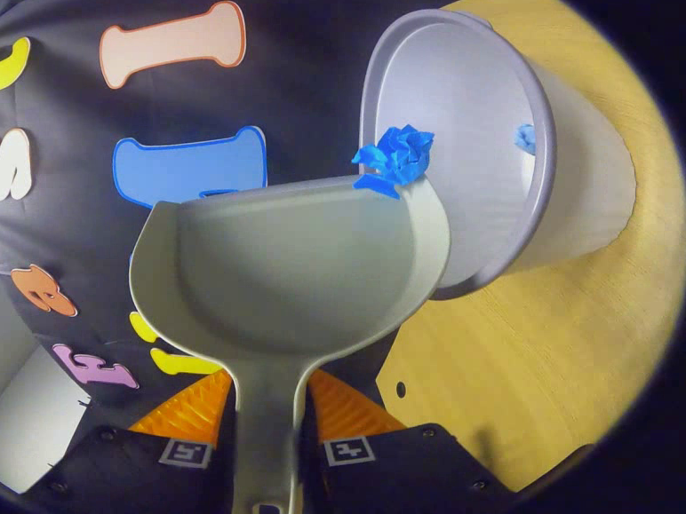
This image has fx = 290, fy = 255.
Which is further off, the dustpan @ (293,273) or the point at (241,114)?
the point at (241,114)

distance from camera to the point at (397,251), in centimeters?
16.8 centimeters

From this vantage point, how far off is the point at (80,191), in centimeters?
40.7 centimeters

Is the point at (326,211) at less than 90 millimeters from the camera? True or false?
false

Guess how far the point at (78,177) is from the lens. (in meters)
0.392 meters

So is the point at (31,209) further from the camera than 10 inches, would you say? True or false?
true

